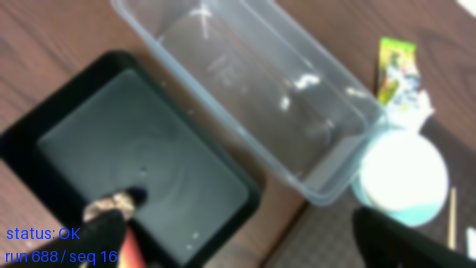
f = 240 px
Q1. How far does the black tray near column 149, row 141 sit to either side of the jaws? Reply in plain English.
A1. It's 11.9 cm left.

